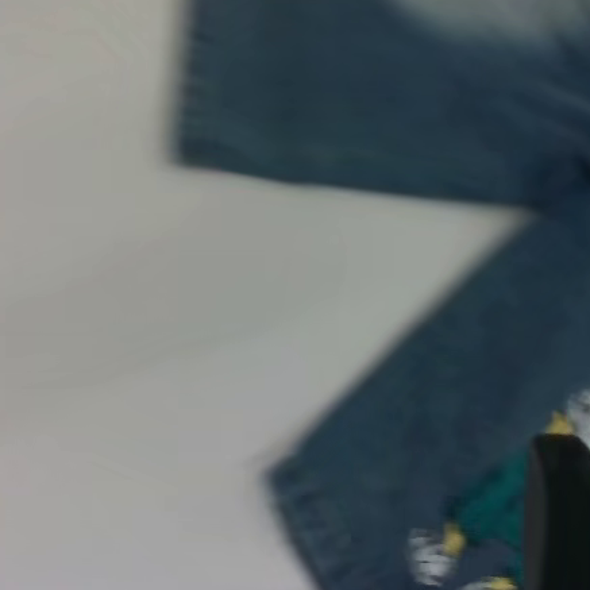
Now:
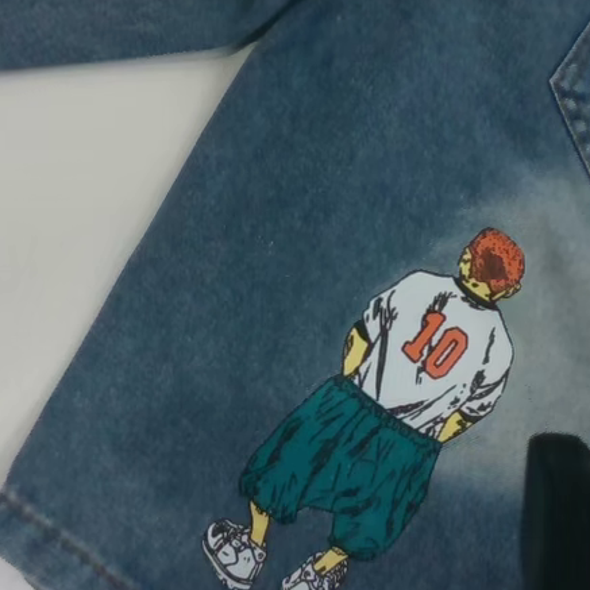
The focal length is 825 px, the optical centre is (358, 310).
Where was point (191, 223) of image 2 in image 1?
[457, 312]
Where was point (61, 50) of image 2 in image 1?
[400, 183]
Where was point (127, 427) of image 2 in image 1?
[380, 440]
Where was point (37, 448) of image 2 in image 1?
[317, 437]
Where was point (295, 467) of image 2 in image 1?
[492, 506]
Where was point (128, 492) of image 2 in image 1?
[370, 486]
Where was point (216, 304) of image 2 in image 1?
[462, 372]
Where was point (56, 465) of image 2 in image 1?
[326, 451]
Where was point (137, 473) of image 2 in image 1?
[378, 474]
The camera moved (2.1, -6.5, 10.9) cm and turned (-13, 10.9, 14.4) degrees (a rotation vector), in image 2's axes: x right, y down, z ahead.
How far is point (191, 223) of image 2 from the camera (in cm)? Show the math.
Same point in image 1: (457, 312)
Lens distortion: small
Corrected for the turn = (457, 312) rotated by (13, -10.9, -14.4) degrees = (274, 118)
Parallax in y = 118 - 223 = -105 px
Pixels from centre = 118 - 310 = -192 px
Depth = (focal length · move down - pixels from centre · move ahead) / parallax = (825 · (-6.5) - (-192) · 10.9) / (-105) = (-5362.5 - (-2092.8)) / (-105) = -3269.7 / (-105) = 31.1 cm
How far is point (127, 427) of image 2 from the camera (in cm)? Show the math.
Same point in image 1: (380, 440)
Lens distortion: small
Corrected for the turn = (380, 440) rotated by (13, -10.9, -14.4) degrees = (232, 264)
Parallax in y = 264 - 427 = -163 px
Pixels from centre = 264 - 310 = -46 px
Depth = (focal length · move down - pixels from centre · move ahead) / parallax = (825 · (-6.5) - (-46) · 10.9) / (-163) = (-5362.5 - (-501.4)) / (-163) = -4861.1 / (-163) = 29.8 cm
